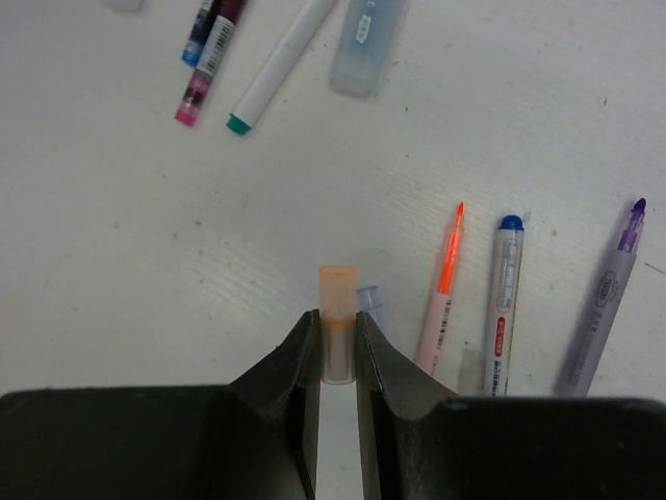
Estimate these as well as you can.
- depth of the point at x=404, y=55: 206 mm
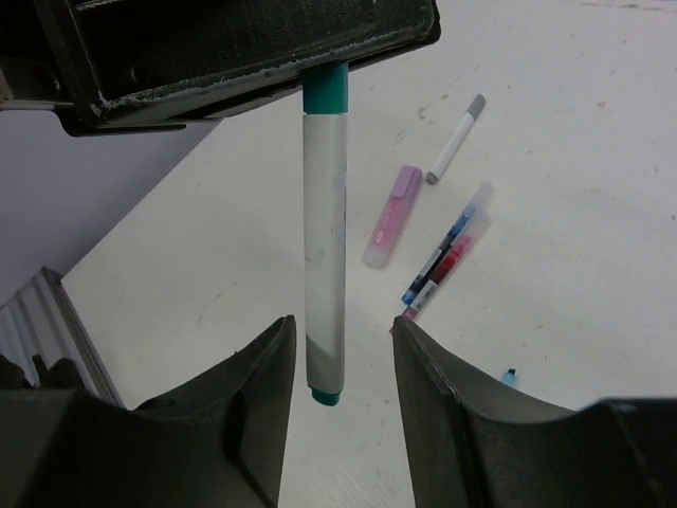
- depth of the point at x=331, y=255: 122 mm
